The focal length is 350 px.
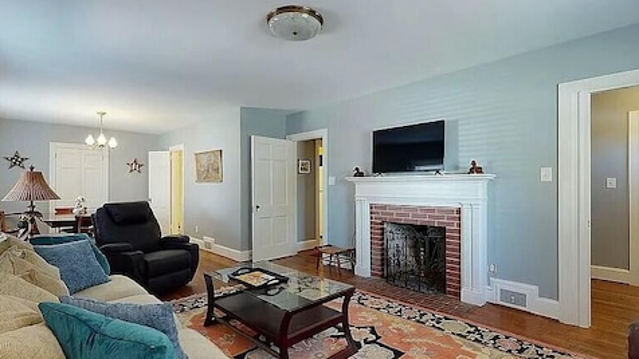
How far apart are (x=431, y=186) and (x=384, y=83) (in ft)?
4.30

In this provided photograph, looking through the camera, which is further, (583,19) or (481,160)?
(481,160)

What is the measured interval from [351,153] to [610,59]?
2.74 m

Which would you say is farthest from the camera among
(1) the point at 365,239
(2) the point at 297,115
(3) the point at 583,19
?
(2) the point at 297,115

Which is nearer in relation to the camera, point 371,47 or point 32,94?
point 371,47

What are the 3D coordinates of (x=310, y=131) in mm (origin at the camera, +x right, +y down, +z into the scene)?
(-134, -713, 5223)

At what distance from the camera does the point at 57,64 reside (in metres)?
3.27

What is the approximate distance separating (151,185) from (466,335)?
6543 mm

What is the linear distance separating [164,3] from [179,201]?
625 centimetres

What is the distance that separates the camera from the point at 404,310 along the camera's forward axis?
3.03 metres

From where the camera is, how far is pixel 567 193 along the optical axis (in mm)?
2839

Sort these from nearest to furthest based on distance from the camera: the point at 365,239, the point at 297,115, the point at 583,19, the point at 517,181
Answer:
the point at 583,19, the point at 517,181, the point at 365,239, the point at 297,115

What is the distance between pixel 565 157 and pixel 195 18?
3048mm

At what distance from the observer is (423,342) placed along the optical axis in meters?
2.44

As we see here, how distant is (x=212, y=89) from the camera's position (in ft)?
13.5

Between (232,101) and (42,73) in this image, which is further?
(232,101)

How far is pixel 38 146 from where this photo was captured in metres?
6.14

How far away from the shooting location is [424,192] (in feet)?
12.0

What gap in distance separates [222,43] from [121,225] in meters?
2.40

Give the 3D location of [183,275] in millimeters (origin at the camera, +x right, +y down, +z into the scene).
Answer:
(-1426, 1005, 3605)

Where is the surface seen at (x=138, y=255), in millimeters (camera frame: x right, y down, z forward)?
(-1742, 733, 3328)

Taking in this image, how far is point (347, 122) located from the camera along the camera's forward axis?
185 inches

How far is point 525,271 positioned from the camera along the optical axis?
3092mm
